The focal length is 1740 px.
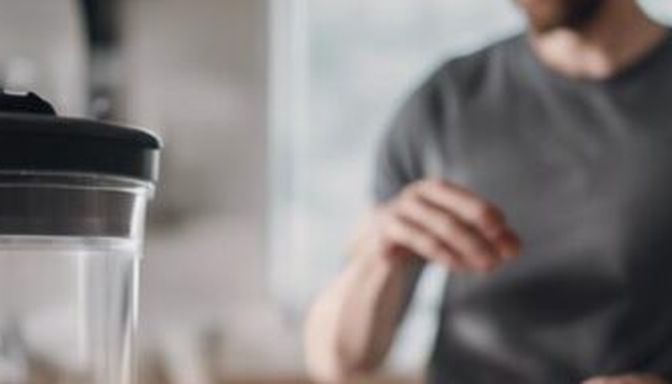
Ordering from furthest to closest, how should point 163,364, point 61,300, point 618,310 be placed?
1. point 163,364
2. point 618,310
3. point 61,300

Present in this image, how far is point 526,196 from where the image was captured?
188 centimetres

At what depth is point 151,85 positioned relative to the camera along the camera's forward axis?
3.35 metres

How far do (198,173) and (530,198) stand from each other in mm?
1536

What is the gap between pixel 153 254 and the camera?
3334mm

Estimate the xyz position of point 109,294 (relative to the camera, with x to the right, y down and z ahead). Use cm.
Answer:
(-13, 6, 105)

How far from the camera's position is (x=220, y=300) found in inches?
132

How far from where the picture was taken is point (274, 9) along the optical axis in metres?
3.38

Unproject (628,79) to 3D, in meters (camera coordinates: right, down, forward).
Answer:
(0.32, -0.12, 1.90)

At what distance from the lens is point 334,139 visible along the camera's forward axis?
341cm

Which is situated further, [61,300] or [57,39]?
[57,39]

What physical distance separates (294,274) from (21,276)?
2.36 metres

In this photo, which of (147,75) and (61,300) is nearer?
(61,300)

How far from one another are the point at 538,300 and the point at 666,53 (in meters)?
0.31

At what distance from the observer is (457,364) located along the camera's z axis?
6.15 ft

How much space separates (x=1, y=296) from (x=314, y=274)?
2331 mm

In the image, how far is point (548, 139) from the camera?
1.90 meters

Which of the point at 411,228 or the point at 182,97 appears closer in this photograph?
the point at 411,228

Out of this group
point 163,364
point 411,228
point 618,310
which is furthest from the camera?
point 163,364

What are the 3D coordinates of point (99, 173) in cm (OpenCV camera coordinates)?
(-13, -1, 98)

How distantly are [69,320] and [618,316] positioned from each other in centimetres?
91

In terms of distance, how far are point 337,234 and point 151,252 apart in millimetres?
359

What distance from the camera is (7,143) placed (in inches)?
36.9
